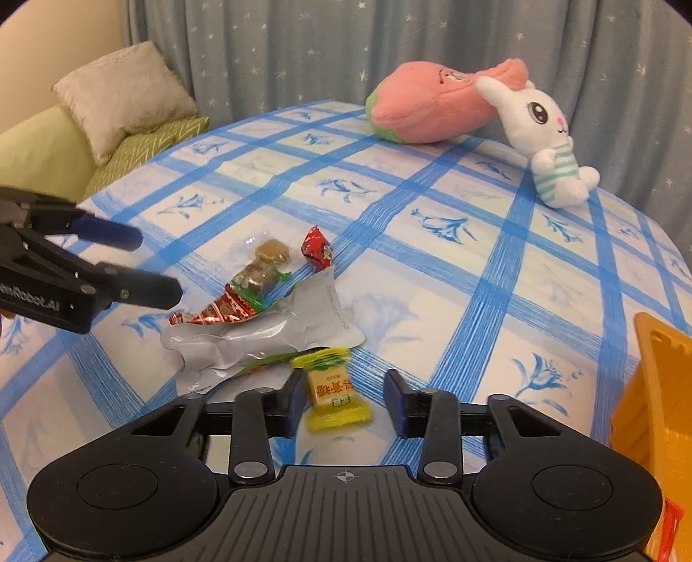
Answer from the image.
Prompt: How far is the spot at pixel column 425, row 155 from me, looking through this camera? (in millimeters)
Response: 405 mm

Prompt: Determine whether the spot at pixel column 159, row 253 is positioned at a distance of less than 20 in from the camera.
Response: yes

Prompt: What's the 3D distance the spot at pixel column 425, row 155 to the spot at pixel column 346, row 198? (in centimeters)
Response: 18.0 cm

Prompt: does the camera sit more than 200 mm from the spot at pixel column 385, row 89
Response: yes

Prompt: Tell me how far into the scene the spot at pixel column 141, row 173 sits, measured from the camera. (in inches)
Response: 14.1 in

